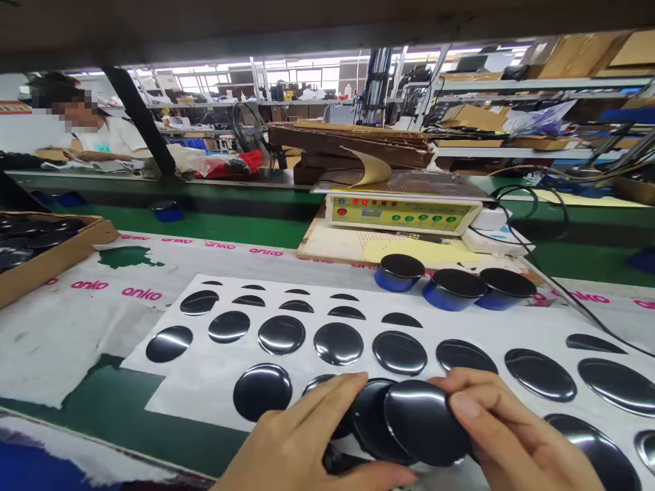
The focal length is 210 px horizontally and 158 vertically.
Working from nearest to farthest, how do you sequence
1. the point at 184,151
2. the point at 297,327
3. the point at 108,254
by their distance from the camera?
the point at 297,327 < the point at 108,254 < the point at 184,151

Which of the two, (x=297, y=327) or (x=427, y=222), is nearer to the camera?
(x=297, y=327)

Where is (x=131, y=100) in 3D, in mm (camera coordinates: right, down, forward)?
(-587, -574, 576)

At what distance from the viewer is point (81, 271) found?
33.6cm

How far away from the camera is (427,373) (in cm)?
22.7

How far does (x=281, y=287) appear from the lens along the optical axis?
317 mm

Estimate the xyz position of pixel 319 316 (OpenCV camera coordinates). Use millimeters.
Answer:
(-12, 121, 276)

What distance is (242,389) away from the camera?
0.205 meters

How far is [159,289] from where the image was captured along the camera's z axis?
12.04 inches

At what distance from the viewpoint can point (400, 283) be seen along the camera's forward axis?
12.35 inches

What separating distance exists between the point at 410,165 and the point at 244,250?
22.05 inches

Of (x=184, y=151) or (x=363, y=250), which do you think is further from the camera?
(x=184, y=151)

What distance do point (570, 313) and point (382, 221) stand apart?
301 mm

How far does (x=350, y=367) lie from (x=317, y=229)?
0.310 m

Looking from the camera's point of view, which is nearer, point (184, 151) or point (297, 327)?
point (297, 327)

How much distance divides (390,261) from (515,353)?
0.596ft

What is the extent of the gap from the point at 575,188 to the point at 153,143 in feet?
4.602

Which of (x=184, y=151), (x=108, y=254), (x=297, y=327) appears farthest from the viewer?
(x=184, y=151)

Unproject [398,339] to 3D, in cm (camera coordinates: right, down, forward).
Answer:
(8.1, 14.4, 25.8)

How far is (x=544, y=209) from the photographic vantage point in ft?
2.224

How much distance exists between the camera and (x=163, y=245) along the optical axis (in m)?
0.389

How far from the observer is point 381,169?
41.2 cm

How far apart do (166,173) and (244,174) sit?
294mm
